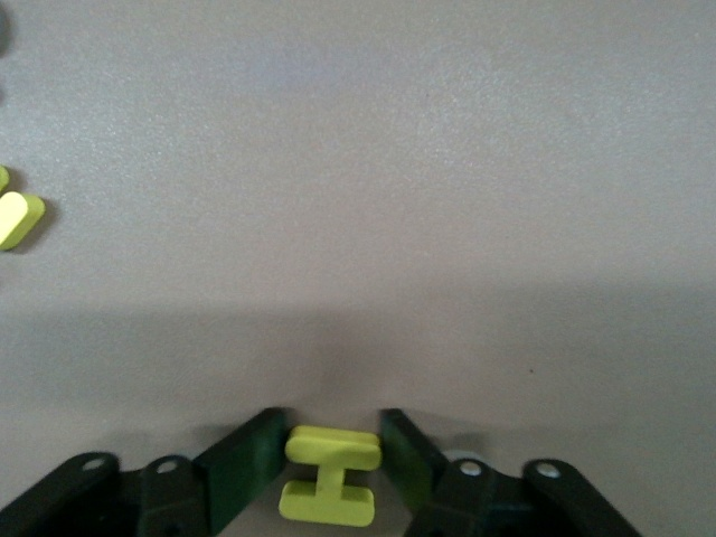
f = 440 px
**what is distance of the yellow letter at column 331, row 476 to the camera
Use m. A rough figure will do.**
0.14 m

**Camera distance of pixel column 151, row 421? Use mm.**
144 mm

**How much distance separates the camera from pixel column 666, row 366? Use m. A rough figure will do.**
0.15 m

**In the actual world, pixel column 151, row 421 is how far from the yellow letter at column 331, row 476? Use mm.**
63 mm

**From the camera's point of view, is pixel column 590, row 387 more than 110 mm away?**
yes

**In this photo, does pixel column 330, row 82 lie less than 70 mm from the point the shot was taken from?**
no

